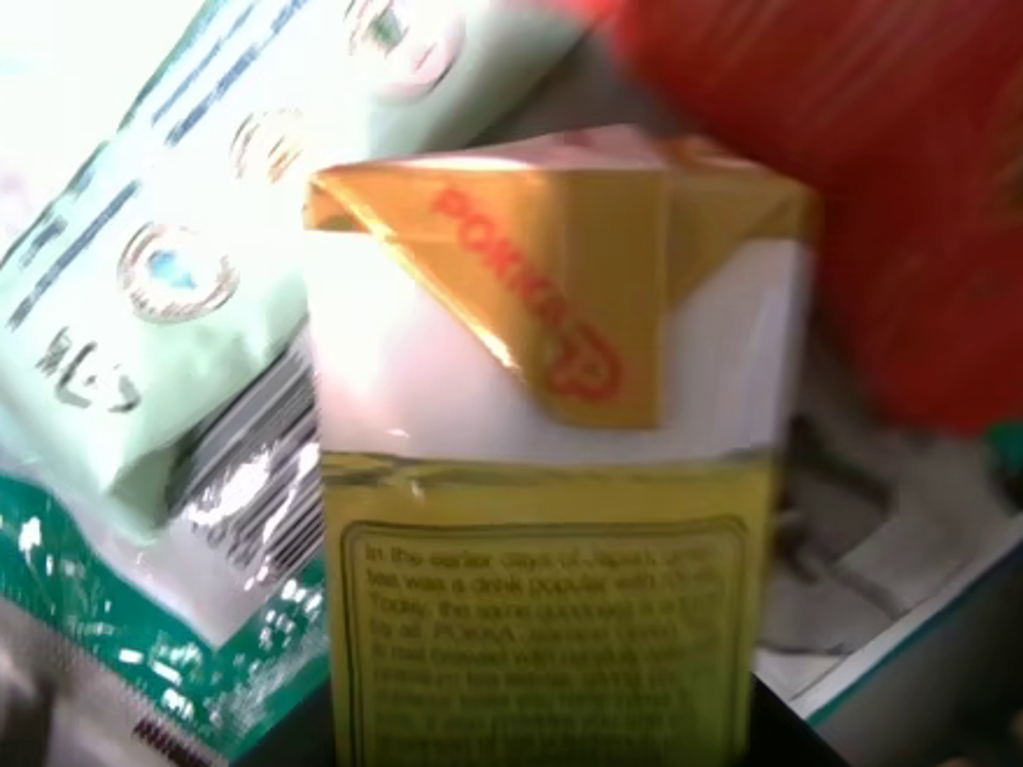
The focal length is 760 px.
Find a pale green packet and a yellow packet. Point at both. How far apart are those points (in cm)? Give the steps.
Pale green packet: pixel (136, 315), depth ≈ 9.5 cm
Yellow packet: pixel (555, 276), depth ≈ 5.8 cm
Difference across the image ≈ 5.2 cm
Depth difference = 9.5 − 5.8 = 3.7 cm
Distance = √(difference across the image² + depth difference²) = √(5.2² + 3.7²) = 6.4 cm
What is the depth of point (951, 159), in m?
0.07
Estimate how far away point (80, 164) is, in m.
0.09
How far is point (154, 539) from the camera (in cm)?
11.5
